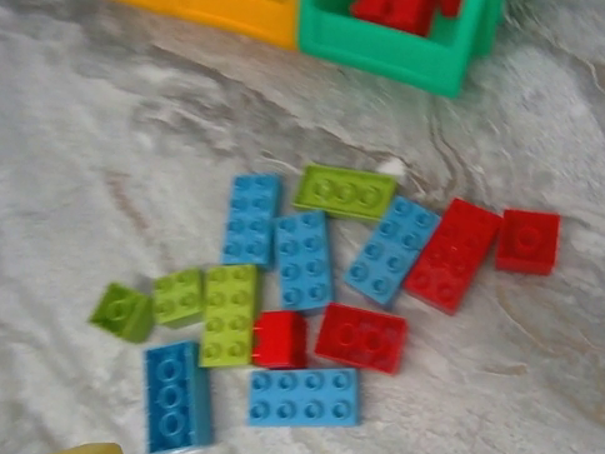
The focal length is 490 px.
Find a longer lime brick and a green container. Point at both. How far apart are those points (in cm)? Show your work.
Longer lime brick: at (230, 287), depth: about 30.8 cm
Green container: at (433, 64), depth: about 30.3 cm
Offset in the image plane: about 18.8 cm
Depth offset = 30.8 - 30.3 = 0.5 cm
Straight-line distance = sqrt(offset in the image plane^2 + depth offset^2) = sqrt(18.8^2 + 0.5^2) = 18.8 cm
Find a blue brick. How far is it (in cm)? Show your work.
Location: (286, 397)
Edge pixels: (249, 397), (358, 397)
Size in pixels = 358 - 249 = 109 px
Actual size: about 6.4 cm
Distance from the camera = focal length * actual size / size in pixels = 490 * 6.4 / 109 = 28.8 cm
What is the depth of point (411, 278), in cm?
28.6
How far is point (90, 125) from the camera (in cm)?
39.9
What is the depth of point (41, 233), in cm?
37.6
